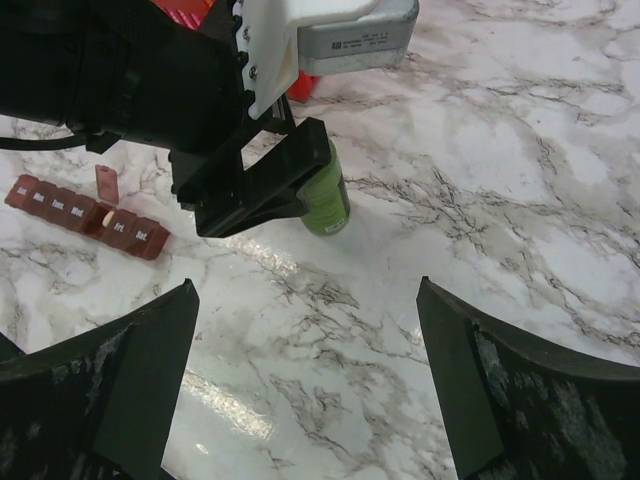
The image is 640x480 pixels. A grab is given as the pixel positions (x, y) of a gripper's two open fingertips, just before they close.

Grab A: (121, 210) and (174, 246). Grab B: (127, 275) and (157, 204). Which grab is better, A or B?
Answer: B

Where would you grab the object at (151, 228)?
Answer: [[126, 265], [154, 212]]

